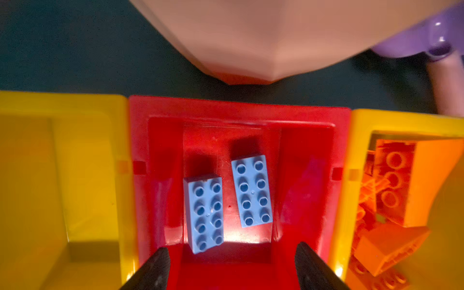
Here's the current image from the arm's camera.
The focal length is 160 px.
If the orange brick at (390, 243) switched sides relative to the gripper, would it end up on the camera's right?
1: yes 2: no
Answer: 2
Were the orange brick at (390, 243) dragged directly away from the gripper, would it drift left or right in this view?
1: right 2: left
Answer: 1
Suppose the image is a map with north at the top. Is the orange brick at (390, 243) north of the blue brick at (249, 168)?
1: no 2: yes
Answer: 1
